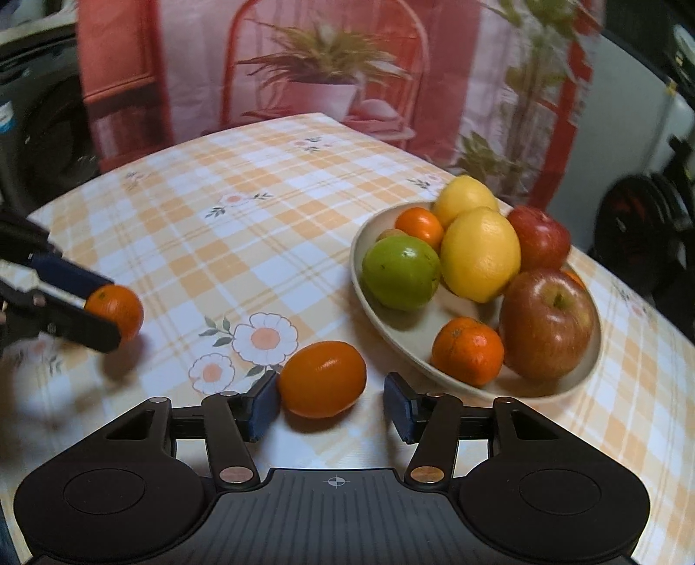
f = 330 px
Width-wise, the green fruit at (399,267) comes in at 0.047 m.
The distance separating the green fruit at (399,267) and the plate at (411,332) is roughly 0.042 m.
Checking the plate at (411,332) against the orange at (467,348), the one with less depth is the orange.
